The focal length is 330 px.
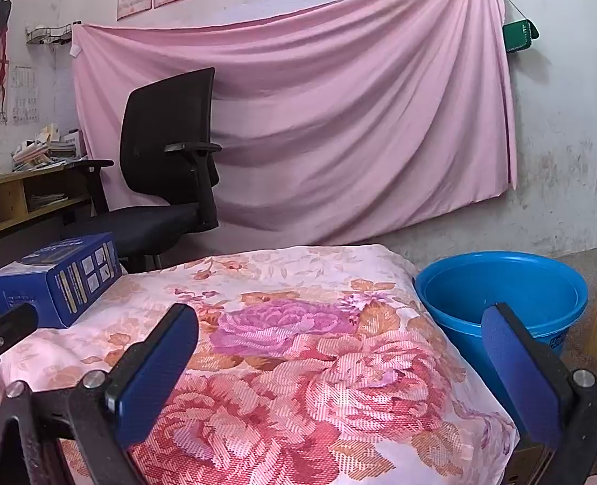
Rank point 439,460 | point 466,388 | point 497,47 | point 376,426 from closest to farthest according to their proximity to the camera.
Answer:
point 439,460 → point 376,426 → point 466,388 → point 497,47

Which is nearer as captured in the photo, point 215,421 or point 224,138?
point 215,421

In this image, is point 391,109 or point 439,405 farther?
point 391,109

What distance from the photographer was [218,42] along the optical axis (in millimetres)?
1091

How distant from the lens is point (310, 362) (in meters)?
0.248

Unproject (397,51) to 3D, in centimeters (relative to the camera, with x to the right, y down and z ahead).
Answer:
(36.8, -73.3, 107.6)

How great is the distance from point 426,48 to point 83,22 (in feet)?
5.385

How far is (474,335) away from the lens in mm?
326

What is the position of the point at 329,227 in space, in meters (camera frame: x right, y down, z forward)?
(0.120, -0.058, 1.275)

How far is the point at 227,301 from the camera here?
37.7 cm

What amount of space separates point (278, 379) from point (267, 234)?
43.40 inches

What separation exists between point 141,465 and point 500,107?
1.474 m

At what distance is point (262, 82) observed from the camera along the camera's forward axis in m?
1.149

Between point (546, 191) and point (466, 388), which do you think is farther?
point (546, 191)

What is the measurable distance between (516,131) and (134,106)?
5.394 feet

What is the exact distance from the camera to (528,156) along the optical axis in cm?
120.8

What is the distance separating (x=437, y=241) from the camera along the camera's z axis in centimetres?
135.4

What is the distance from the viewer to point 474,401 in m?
0.229

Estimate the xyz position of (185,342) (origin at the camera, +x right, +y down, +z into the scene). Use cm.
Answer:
(-3.8, 3.4, 10.3)

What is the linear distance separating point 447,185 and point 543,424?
4.258ft

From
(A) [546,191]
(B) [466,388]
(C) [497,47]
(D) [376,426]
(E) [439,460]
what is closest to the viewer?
(E) [439,460]

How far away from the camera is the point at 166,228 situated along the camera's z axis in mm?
835

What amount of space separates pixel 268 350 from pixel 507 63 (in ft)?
4.971
